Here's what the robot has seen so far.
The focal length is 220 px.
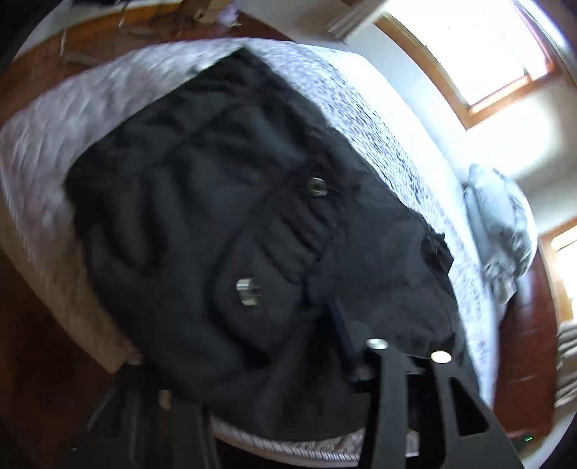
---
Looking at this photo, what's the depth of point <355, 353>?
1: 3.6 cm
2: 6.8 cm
2: 6.8 cm
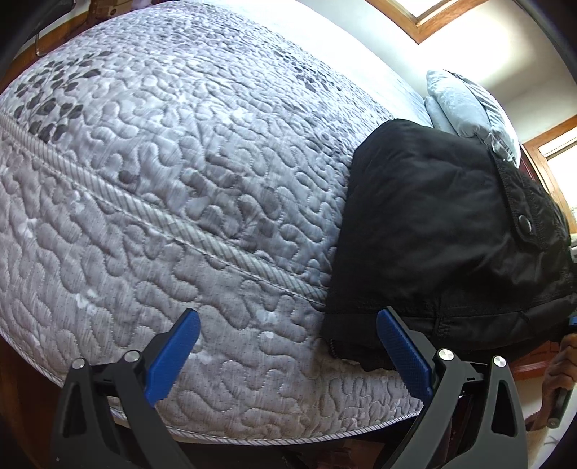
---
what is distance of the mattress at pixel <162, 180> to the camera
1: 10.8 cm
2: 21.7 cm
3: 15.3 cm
3: 15.3 cm
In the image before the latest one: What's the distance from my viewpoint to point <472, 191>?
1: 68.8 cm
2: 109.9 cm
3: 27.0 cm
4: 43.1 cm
2: 109.9 cm
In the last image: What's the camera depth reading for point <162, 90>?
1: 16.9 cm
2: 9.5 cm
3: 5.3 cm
1: 16.9 cm
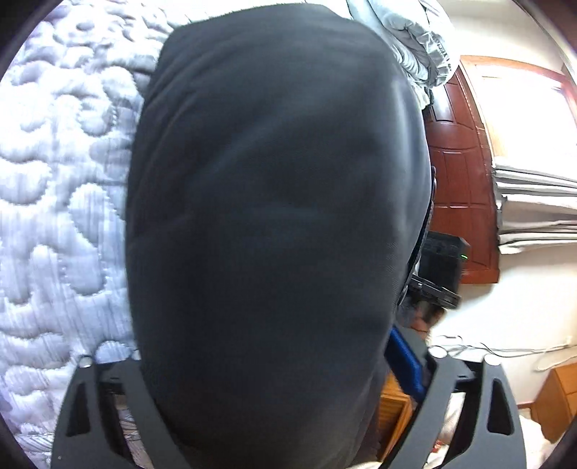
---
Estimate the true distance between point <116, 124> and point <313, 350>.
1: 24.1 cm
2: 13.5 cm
2: 13.5 cm
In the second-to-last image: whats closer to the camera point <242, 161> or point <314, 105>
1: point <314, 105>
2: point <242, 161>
2: point <242, 161>
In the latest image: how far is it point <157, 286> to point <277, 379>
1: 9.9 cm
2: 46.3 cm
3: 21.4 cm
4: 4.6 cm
4: 4.6 cm
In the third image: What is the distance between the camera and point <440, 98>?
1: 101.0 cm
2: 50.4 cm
1: 101.0 cm
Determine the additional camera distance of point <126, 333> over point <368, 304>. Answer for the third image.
2.6 cm.
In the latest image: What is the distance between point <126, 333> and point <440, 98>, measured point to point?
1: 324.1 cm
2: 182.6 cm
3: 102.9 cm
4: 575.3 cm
2: 182.6 cm
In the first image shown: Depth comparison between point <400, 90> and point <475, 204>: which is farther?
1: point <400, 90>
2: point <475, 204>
1: point <400, 90>
